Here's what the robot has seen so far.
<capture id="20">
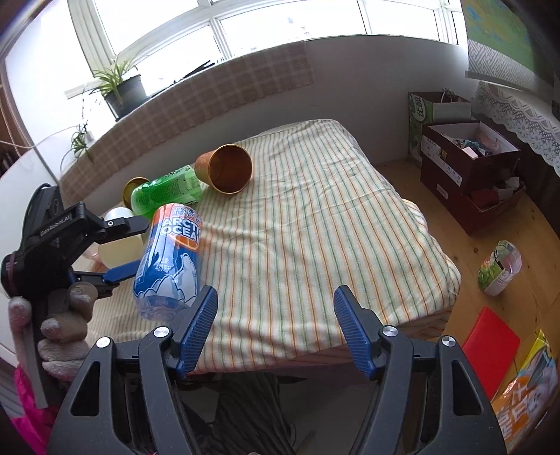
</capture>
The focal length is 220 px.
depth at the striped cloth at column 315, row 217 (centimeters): 22.7
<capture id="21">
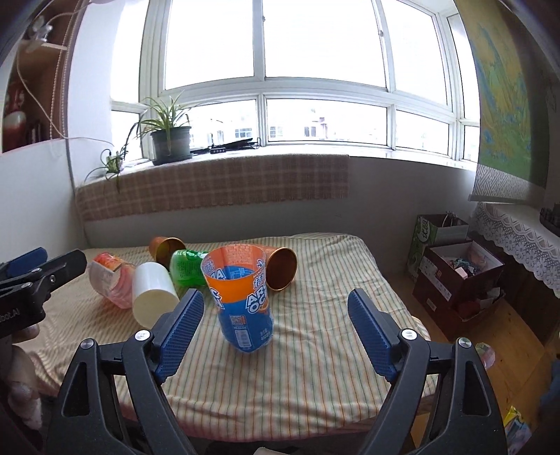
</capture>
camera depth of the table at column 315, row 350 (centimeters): 23.0
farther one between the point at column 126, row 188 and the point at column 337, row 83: point at column 337, row 83
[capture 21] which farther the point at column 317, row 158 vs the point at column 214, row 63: point at column 214, row 63
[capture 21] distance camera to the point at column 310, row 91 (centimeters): 109.1
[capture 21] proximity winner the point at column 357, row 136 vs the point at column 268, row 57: point at column 268, row 57
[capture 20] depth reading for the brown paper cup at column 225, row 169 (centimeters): 32.9
